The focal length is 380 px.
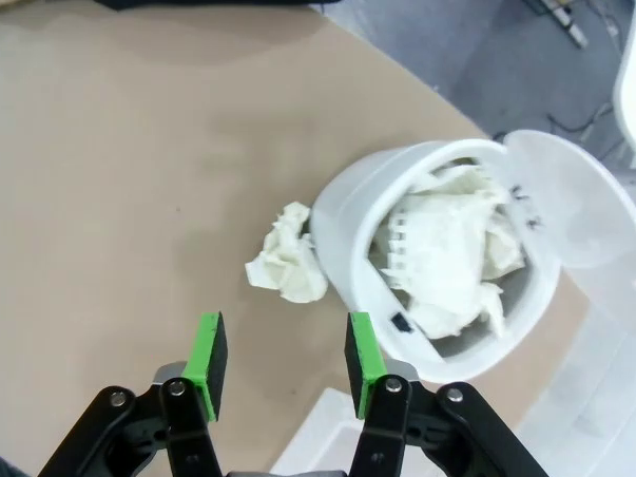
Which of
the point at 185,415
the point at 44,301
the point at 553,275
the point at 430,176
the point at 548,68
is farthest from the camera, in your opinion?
the point at 548,68

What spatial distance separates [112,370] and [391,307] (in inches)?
10.41

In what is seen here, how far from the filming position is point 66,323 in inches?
11.31

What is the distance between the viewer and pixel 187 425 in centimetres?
8.2

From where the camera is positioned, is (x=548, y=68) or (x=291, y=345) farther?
(x=548, y=68)

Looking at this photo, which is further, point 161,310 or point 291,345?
point 291,345

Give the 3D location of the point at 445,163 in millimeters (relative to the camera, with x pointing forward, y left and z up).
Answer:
(195, -68, 40)

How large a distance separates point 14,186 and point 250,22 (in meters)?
0.249

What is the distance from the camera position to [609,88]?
143.4 cm

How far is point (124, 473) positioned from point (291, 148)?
0.261 meters

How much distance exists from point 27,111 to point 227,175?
195 mm

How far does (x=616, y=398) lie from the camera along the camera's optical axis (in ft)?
3.236

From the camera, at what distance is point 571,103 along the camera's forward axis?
1385 millimetres

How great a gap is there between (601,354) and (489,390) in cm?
121.0

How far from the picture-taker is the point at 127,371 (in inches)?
11.99

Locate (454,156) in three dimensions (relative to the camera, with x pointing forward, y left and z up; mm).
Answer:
(190, -71, 43)

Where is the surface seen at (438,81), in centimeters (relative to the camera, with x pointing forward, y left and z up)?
(123.7, -42.4, 55.6)

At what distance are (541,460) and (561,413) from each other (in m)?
0.202

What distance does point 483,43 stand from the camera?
4.108 feet

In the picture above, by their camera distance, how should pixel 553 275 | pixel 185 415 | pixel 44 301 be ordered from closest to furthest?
pixel 185 415 < pixel 553 275 < pixel 44 301

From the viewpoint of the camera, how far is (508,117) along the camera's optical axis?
4.324 feet

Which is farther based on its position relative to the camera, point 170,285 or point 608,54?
point 608,54

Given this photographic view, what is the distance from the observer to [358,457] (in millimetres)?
74
